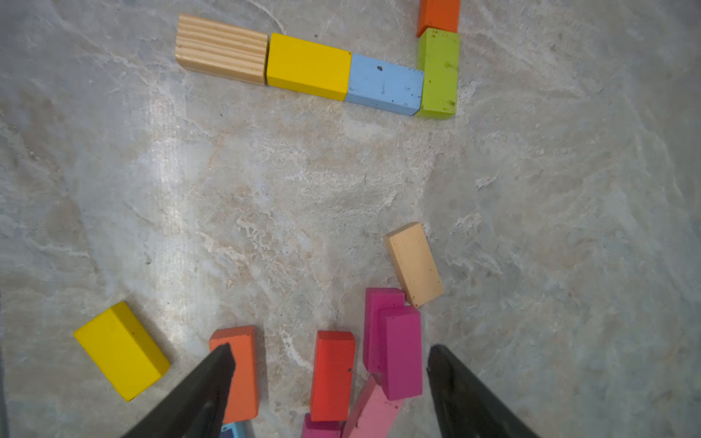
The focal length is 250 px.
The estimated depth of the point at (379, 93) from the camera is 19.1 centimetres.
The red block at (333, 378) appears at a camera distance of 19.3 centimetres.
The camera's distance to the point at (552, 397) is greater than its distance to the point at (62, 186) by 7.8 centimetres.
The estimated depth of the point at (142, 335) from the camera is 17.7 centimetres.
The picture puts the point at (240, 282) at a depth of 19.3 centimetres.
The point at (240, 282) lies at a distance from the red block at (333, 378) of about 10.1 centimetres.
